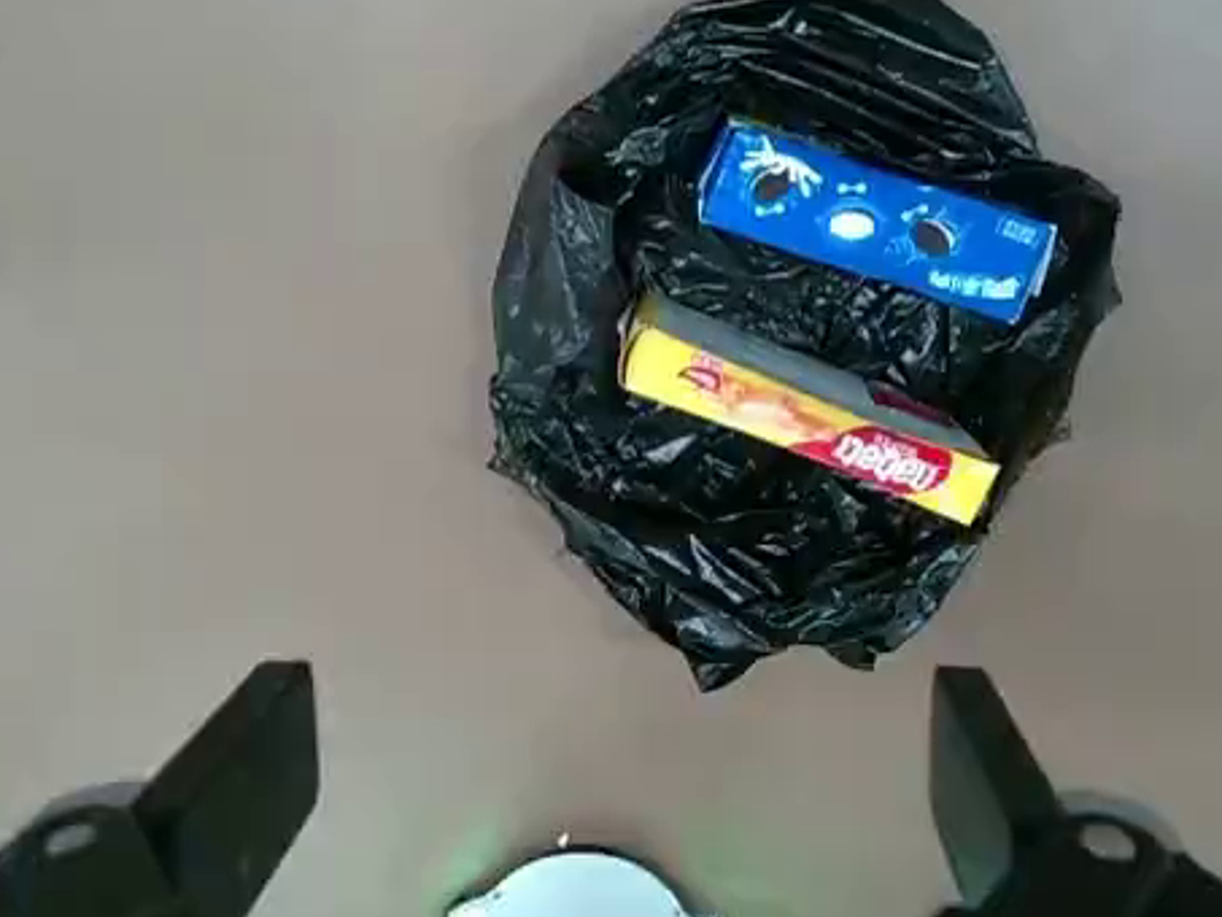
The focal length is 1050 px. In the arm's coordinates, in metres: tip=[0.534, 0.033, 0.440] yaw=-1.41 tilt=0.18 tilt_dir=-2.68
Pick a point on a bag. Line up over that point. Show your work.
Bag: pixel (708, 546)
Spot straight below the gripper: (640, 207)
Offset right in the image ~ 0.036 m
Offset up in the image ~ -0.190 m
Image right, in the arm's axes = (cos(yaw), sin(yaw)) = (cos(-1.41), sin(-1.41)) = (0.160, -0.987)
Image up, in the arm's axes = (-sin(yaw), cos(yaw)) = (0.987, 0.160)
Move = offset right * image right + offset up * image up = 0.036 * (0.160, -0.987) + (-0.190) * (0.987, 0.160) = (-0.182, -0.066) m
Target = tip + move = (0.534, 0.033) + (-0.182, -0.066) = (0.352, -0.033) m
Length of the move = sqrt((-0.182)**2 + (-0.066)**2) = 0.194 m
Lined up before the move (within 0.02 m)? 0.194 >= 0.02, so no
